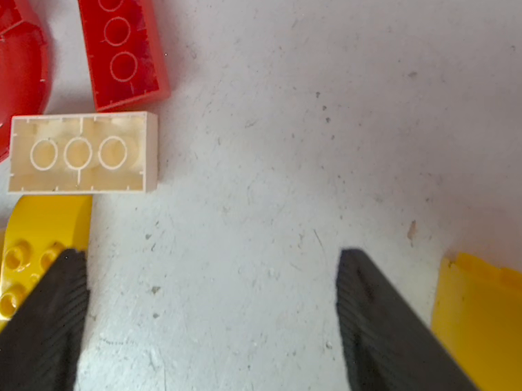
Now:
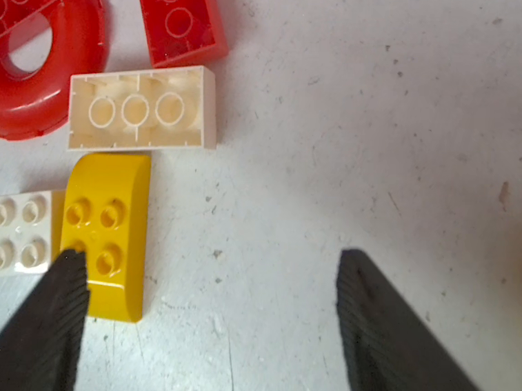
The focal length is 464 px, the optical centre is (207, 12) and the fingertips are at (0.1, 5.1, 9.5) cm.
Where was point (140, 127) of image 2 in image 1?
[82, 170]
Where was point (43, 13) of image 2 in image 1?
out of view
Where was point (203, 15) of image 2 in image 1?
[147, 60]
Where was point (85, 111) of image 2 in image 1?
[27, 153]
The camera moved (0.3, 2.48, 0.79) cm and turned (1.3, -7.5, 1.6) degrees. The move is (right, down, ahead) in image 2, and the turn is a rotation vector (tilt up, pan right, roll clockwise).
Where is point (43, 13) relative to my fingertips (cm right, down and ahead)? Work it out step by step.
Same point in image 1: out of view, so can't triangulate
Depth by eye ~ 23.6 cm
Right of the camera = (x - centre x) * depth / focal length = (43 - 207) * 23.6 / 464 = -8.3 cm
Down from the camera = (y - centre y) * depth / focal length = (13 - 12) * 23.6 / 464 = 0.1 cm
Offset = (right, down, depth) - fingertips = (-8.3, 0.1, 23.6) - (0.1, 5.1, 9.5) = (-8.4, -5.0, 14.1) cm
Between the fingers? no
